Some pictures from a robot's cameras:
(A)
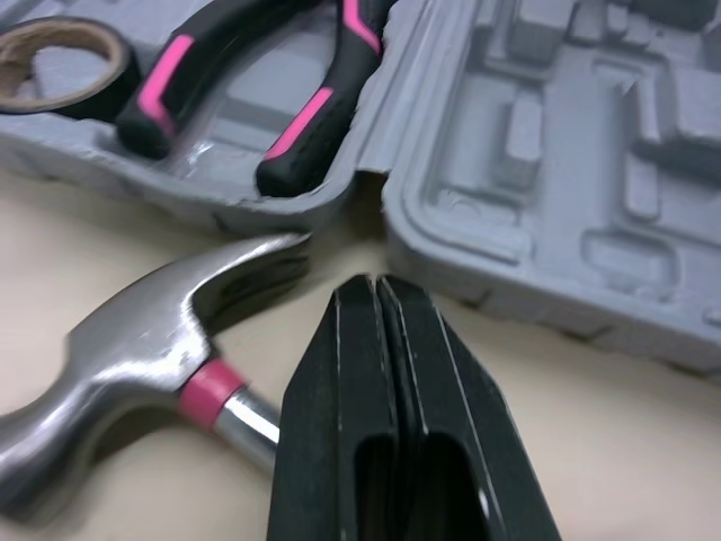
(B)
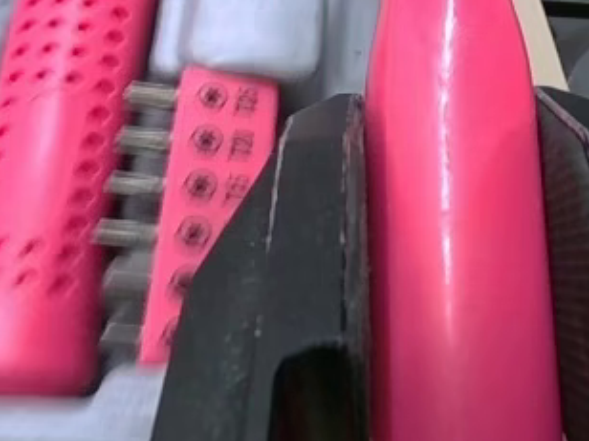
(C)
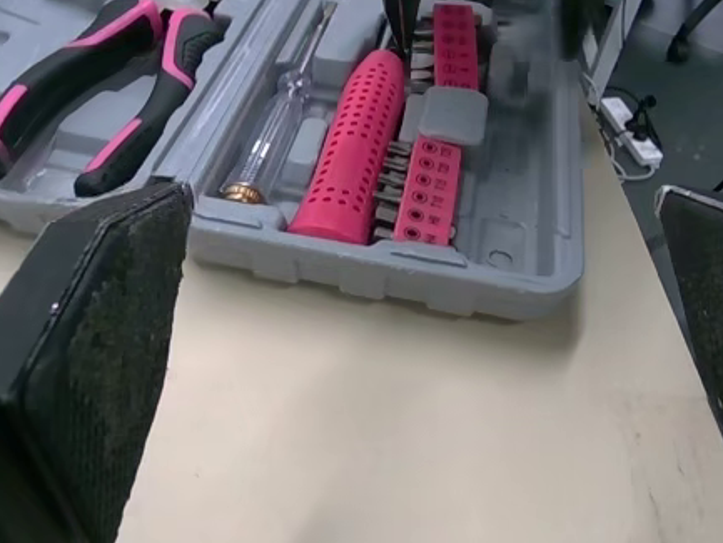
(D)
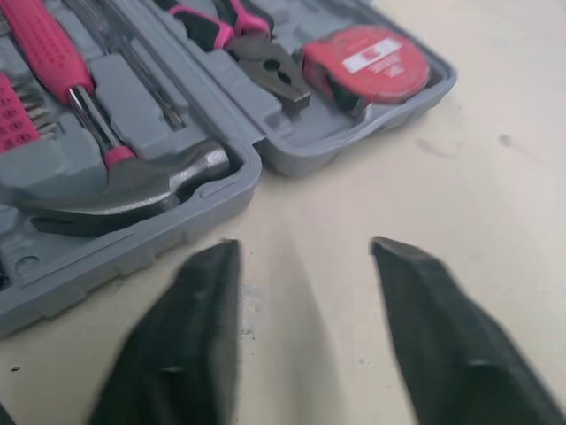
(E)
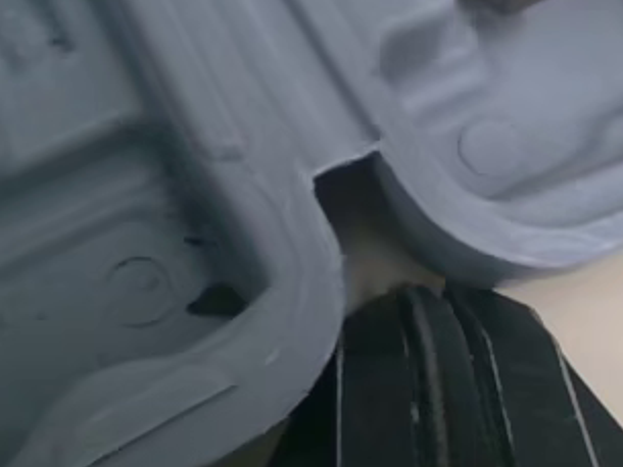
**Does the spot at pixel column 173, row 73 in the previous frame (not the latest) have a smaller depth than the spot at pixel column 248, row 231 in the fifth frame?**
No

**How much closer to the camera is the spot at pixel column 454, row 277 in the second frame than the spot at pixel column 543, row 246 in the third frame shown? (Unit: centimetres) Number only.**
13.0

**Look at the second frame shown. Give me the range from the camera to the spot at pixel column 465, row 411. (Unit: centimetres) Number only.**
7.0

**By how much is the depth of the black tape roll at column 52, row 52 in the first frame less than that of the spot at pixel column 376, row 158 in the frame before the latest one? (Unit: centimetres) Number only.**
6.6

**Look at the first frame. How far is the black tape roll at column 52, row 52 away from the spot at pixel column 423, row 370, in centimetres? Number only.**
12.7

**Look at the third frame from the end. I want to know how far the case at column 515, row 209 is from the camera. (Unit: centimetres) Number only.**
22.3

